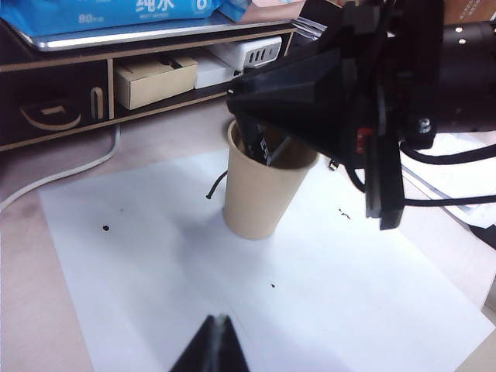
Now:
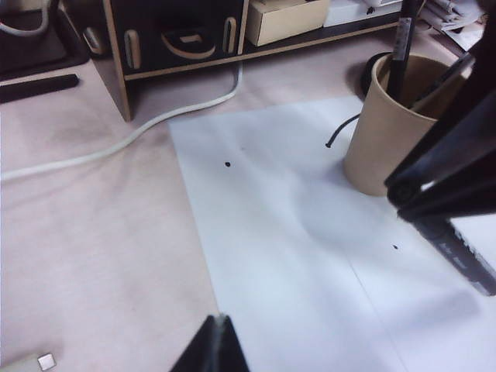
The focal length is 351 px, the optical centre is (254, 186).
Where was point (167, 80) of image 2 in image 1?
[36, 146]
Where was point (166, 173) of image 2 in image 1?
[35, 246]
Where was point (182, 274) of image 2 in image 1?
[56, 354]
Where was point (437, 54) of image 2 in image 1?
hidden
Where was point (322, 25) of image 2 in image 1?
[194, 87]
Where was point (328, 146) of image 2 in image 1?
[208, 197]
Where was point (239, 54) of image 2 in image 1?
[111, 119]
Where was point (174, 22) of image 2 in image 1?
[33, 95]
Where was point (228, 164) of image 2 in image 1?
[106, 228]
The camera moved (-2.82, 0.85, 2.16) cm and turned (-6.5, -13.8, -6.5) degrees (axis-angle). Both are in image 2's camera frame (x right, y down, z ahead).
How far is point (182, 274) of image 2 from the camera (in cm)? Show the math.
Match in image 1: (56, 354)
Lens distortion: small
With the camera's turn undone = (56, 354) rotated by (6.5, 13.8, 6.5) degrees = (148, 278)
Shift in x = 148 - 182 = -34 px
Pixels from centre = 148 - 254 = -106 px
Depth = (focal length · move right - pixels from centre · move ahead) / shift = (351 · (-2.82) - (-106) · 2.16) / (-34) = (-989.82 - (-228.96)) / (-34) = -760.86 / (-34) = 22.4 cm
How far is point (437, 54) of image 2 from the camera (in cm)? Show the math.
Match in image 1: hidden, so can't triangulate
Depth by eye ≈ 45.4 cm
